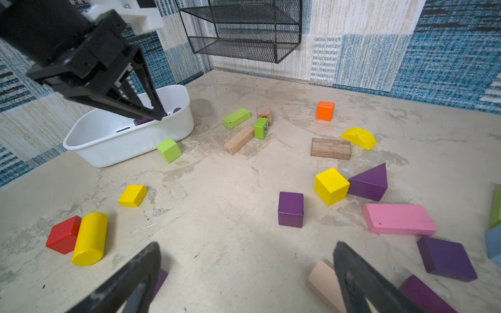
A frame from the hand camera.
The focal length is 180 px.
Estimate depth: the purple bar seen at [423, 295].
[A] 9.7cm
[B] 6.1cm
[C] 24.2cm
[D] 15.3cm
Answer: D
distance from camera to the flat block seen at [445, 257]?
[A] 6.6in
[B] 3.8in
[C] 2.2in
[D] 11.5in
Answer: A
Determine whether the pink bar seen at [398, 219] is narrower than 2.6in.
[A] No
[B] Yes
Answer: B
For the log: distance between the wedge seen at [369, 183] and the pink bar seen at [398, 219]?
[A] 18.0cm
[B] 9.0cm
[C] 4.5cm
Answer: C
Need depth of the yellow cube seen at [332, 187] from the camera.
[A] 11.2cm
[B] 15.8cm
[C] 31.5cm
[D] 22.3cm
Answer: D
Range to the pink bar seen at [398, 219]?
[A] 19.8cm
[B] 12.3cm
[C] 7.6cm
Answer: A
